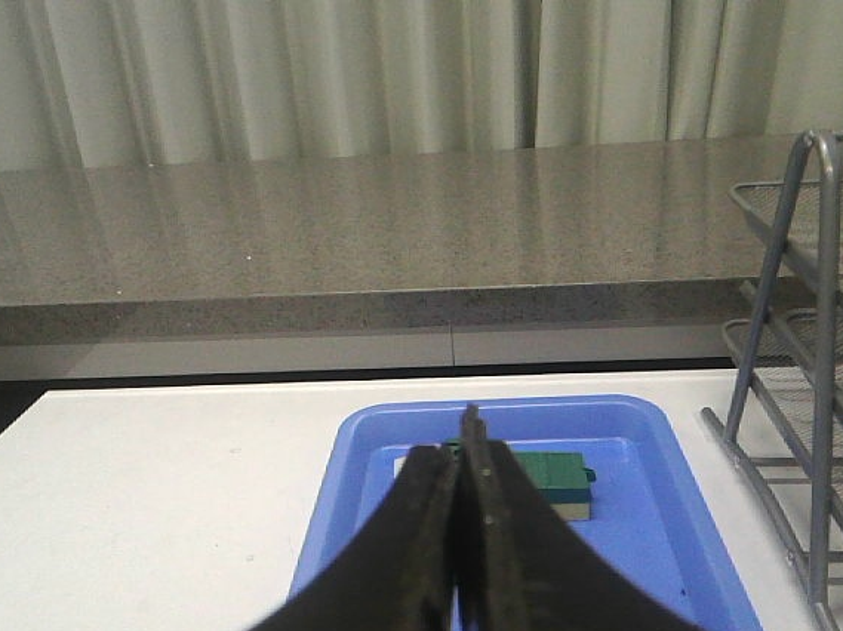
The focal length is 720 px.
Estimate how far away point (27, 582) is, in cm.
50.3
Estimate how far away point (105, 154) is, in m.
1.317
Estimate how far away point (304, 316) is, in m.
0.709
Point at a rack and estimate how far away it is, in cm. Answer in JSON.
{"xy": [805, 356], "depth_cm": 44.0}
